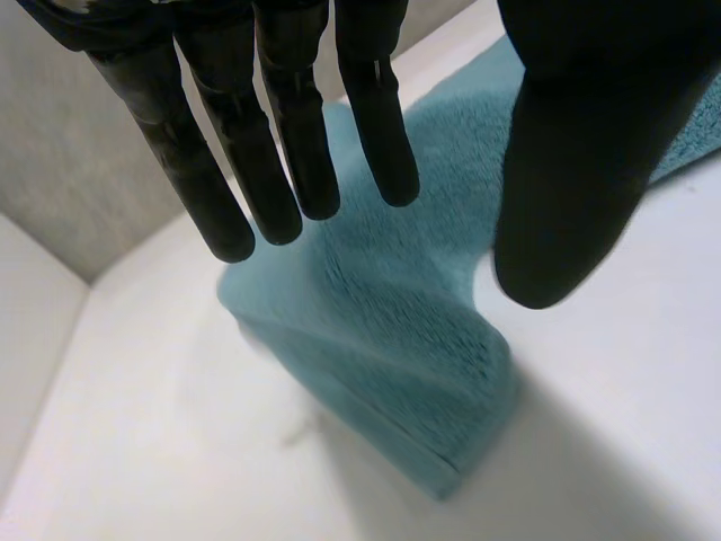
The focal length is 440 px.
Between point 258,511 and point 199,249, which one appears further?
point 199,249

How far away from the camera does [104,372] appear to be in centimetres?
42.5

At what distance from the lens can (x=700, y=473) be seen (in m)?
0.141

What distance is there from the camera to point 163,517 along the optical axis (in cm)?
23.7

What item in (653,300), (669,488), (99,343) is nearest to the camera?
(669,488)

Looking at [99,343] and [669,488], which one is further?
[99,343]

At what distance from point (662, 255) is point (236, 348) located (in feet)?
0.893

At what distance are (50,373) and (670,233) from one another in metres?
0.586

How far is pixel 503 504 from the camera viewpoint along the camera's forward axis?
15.8 centimetres

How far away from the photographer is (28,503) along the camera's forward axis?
329 millimetres

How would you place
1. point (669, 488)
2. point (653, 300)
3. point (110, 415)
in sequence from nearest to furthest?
point (669, 488), point (653, 300), point (110, 415)

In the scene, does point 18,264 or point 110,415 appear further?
point 18,264

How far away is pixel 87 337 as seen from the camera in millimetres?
526

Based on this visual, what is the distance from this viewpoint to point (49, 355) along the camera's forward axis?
50.9 centimetres

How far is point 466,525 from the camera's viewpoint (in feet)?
0.519

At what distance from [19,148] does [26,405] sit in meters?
0.374

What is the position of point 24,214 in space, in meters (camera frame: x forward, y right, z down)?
(0.639, -0.492, -0.087)

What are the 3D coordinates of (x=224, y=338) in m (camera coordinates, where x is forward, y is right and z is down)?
(0.351, -0.109, 0.051)

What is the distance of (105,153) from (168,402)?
481mm

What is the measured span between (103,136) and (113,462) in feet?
1.664

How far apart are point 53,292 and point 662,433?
69.1 cm

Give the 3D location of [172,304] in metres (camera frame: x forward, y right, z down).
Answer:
(0.459, -0.196, 0.032)

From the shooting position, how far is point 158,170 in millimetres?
674
